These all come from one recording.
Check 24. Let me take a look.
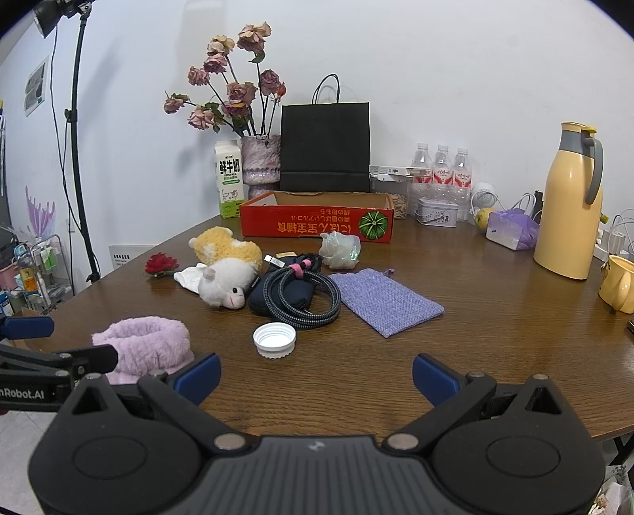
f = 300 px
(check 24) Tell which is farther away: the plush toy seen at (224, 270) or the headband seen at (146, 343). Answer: the plush toy
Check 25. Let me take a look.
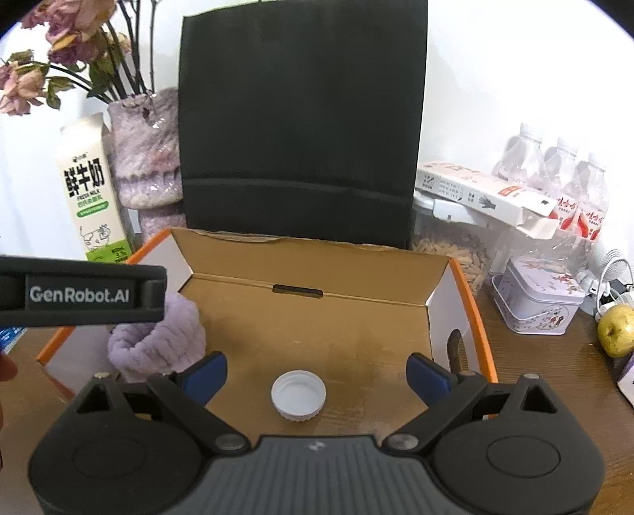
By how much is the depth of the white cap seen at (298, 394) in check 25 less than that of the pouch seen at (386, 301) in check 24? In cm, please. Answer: 14.7 cm
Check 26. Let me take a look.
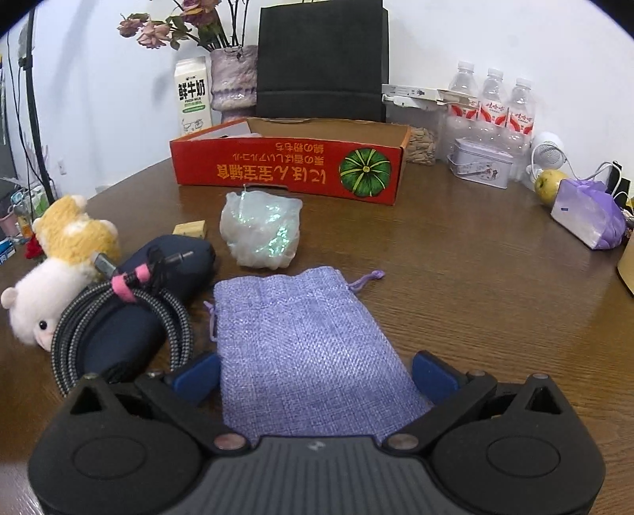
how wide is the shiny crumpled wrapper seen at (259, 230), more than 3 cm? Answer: yes
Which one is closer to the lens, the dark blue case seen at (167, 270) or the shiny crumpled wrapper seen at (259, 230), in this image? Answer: the dark blue case
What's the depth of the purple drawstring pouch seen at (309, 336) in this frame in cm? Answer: 16.6 cm
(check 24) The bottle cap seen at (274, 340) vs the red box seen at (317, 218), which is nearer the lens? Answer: the bottle cap
